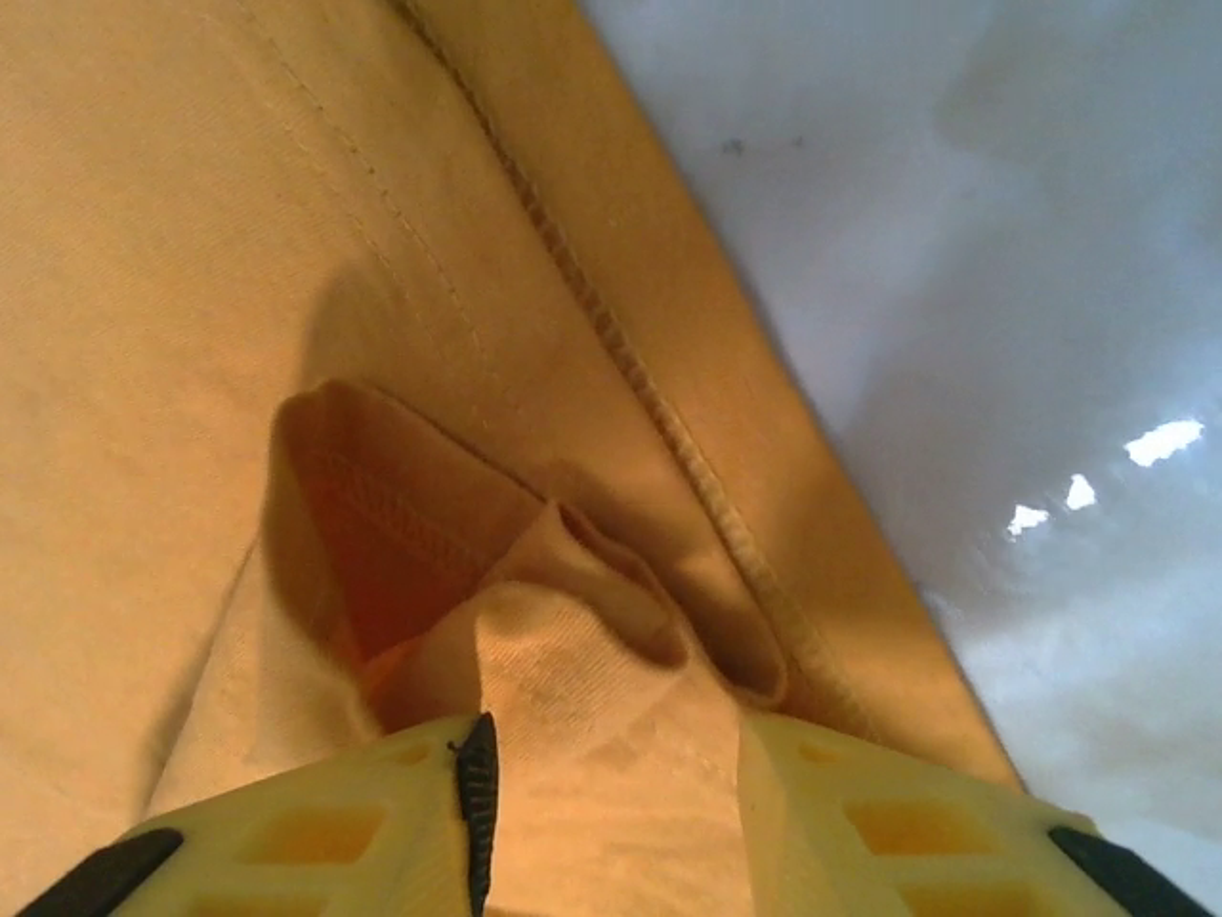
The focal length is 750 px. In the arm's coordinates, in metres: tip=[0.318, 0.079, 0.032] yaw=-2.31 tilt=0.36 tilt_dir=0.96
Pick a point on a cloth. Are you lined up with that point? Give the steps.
Cloth: at (264, 199)
Where the gripper would land: (642, 691)
Gap right in the picture ≈ -0.057 m
Gap up in the picture ≈ 0.059 m
Picture right, in the arm's axes = (cos(yaw), sin(yaw)) = (cos(-2.31), sin(-2.31)) = (-0.674, -0.739)
Picture up, in the arm's axes = (-sin(yaw), cos(yaw)) = (0.739, -0.674)
Move = gap right × picture right + gap up × picture up = -0.057 × (-0.674, -0.739) + 0.059 × (0.739, -0.674) = (0.082, 0.002) m
Goal = tip + move = (0.318, 0.079) + (0.082, 0.002) = (0.400, 0.081) m
Distance to move = √(0.082² + 0.002²) = 0.082 m
Lined up (within 0.02 m)? 0.082 ≥ 0.02, so no
